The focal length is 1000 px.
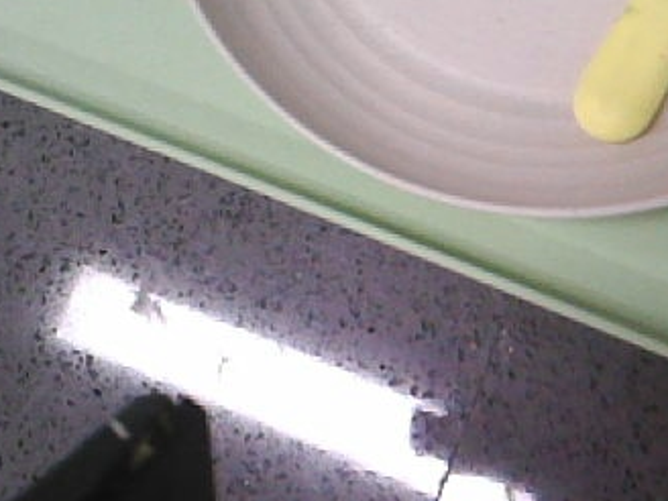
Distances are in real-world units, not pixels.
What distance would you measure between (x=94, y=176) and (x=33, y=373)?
0.196ft

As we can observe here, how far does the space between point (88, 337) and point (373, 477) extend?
9.3 cm

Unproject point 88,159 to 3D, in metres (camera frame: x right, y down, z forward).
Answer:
(-0.072, -0.027, 0.310)

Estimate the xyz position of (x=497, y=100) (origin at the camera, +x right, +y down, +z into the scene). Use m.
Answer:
(0.046, -0.042, 0.277)

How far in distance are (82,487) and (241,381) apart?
0.199 meters

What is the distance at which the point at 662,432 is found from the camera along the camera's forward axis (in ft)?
0.870

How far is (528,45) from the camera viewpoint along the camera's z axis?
0.277m

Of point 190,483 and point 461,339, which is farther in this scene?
point 461,339

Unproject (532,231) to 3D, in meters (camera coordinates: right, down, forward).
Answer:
(0.055, -0.005, 0.275)

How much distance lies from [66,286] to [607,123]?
0.538 feet

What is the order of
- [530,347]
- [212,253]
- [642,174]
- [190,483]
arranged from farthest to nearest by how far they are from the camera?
[212,253], [530,347], [642,174], [190,483]

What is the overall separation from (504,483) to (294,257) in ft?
0.283

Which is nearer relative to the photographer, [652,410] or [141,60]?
[652,410]

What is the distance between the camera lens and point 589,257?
0.887 ft

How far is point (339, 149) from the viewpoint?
0.844ft

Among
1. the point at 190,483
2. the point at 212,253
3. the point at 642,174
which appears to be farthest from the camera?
the point at 212,253

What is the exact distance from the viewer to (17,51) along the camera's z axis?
31.4 centimetres

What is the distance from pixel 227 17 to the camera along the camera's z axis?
0.274 meters

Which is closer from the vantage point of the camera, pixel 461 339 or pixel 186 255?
pixel 461 339

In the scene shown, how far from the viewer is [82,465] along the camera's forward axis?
0.326ft

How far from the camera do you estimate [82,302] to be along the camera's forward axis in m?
0.306

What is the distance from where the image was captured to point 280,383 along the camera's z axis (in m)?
0.291
